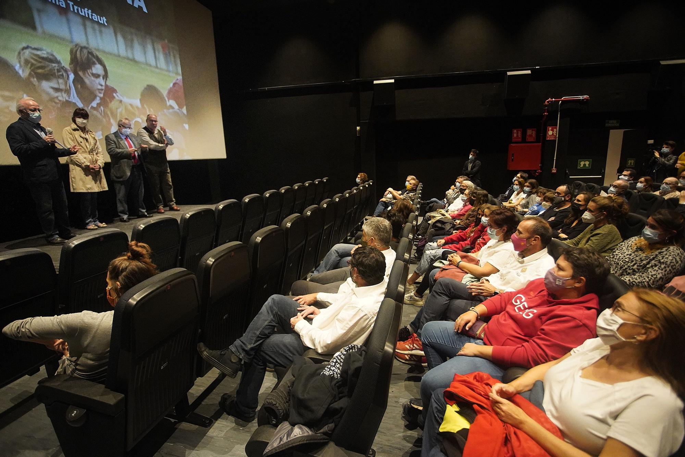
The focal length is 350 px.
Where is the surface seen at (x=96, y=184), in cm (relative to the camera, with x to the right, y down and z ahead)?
(-344, -61, 496)

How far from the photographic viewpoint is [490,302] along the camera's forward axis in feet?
6.66

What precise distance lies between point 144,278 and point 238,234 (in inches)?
80.3

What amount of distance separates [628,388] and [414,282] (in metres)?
2.68

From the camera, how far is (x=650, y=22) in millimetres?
7957

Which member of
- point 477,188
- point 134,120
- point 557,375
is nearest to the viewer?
point 557,375

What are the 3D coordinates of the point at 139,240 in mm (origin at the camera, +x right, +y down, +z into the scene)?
(-1258, 75, 2195)

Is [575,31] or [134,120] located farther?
[575,31]

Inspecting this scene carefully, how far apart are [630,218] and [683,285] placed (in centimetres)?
135

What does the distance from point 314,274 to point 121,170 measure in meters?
4.36

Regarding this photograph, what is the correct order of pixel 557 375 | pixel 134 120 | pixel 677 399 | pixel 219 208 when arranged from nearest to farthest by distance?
pixel 677 399, pixel 557 375, pixel 219 208, pixel 134 120

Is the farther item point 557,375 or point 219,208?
point 219,208

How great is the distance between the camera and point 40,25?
14.6ft

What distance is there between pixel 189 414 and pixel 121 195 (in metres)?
4.77

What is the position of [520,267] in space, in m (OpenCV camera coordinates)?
(1.18, 0.25, 2.34)

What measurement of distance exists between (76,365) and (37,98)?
4662mm

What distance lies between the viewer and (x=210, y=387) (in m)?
2.11

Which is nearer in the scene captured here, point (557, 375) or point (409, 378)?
point (557, 375)

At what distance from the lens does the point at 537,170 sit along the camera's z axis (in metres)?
9.02

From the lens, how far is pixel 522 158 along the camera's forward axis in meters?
9.11

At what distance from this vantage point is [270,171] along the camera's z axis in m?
10.4

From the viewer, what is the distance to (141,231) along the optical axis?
2.20 m

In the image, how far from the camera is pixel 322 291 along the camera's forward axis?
2428 mm
